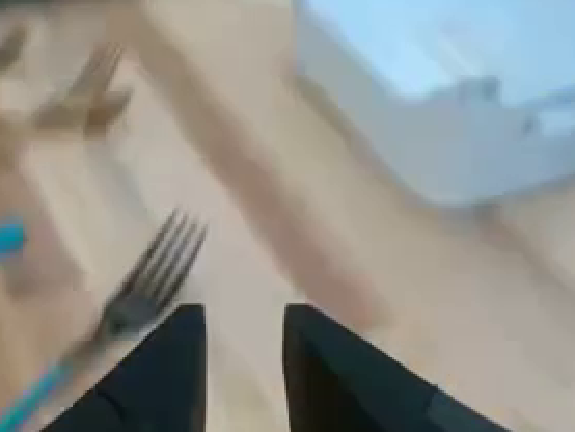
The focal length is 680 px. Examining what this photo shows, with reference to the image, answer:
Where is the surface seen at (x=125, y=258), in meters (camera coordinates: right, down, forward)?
(-0.083, 0.022, 0.338)

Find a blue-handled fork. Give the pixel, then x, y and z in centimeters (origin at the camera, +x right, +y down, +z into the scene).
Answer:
(129,310), at (-7.5, 4.5, 31.4)

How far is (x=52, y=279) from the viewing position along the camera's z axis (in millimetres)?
322

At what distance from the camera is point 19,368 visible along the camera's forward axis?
0.936ft

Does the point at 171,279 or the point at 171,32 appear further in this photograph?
the point at 171,32

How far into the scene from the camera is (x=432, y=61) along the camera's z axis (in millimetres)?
487

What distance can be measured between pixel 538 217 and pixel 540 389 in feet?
0.37

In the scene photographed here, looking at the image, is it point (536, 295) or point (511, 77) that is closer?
point (536, 295)

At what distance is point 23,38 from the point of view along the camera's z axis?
1.523 ft

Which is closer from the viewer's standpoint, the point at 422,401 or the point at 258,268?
the point at 422,401

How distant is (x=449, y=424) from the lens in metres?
0.07

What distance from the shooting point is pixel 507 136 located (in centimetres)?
35.5

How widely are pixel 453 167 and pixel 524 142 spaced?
0.04 m

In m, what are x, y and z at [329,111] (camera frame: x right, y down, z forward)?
(0.025, -0.068, 0.447)

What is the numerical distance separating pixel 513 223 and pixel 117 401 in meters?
0.35

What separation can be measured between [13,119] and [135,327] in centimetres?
17.8

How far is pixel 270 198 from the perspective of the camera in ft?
1.25

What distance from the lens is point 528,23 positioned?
45.5cm
